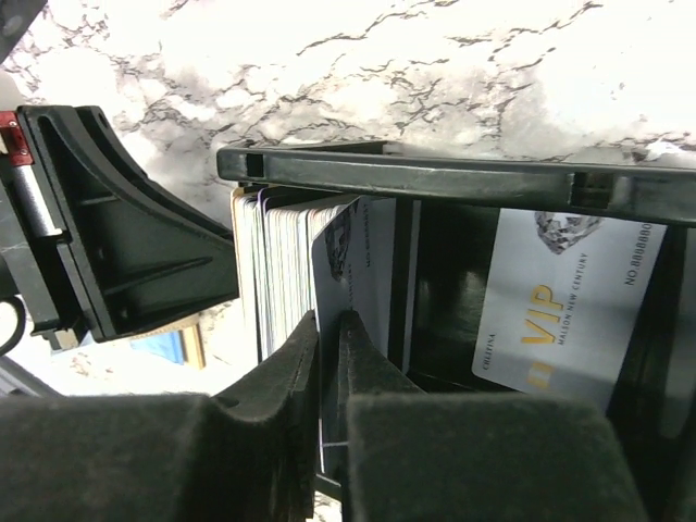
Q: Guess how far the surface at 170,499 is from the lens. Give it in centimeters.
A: 3.4
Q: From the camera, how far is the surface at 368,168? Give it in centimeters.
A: 11.0
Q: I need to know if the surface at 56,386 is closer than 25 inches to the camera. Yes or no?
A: Yes
